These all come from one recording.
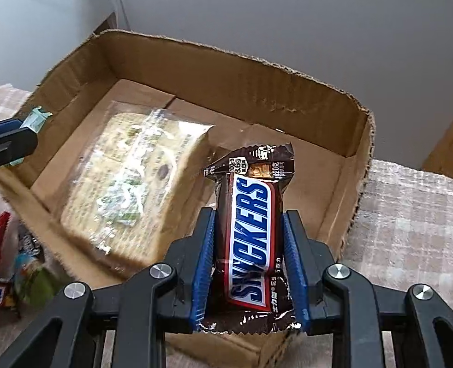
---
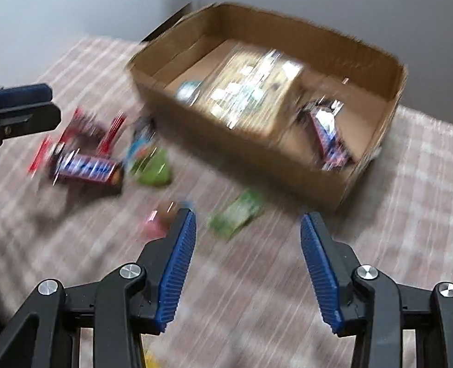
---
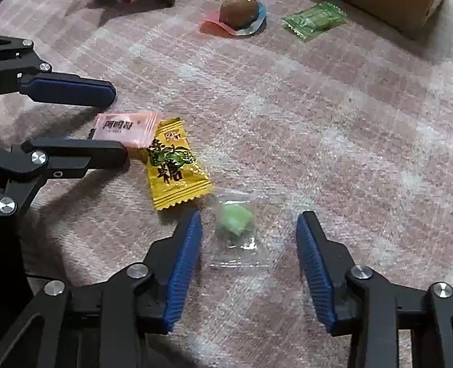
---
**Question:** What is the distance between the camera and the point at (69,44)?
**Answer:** 7.5 inches

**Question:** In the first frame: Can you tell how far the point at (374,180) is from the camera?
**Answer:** 7.8 inches

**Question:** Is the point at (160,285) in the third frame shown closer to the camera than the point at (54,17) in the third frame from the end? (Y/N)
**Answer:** Y

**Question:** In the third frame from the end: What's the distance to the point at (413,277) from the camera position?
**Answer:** 6.3 inches

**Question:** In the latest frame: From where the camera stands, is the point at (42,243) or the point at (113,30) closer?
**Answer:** the point at (42,243)

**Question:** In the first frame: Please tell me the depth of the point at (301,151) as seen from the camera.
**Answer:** 8.2 inches

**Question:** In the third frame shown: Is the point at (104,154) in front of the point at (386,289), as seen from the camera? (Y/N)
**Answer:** N

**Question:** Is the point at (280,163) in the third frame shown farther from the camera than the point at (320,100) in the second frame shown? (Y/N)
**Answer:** N

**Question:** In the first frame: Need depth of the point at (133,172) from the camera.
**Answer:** 7.1 inches

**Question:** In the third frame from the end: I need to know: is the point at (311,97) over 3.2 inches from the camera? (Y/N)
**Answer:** Y

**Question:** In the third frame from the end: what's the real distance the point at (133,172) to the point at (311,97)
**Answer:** 5.1 inches

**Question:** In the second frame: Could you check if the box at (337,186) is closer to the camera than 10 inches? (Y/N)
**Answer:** Y

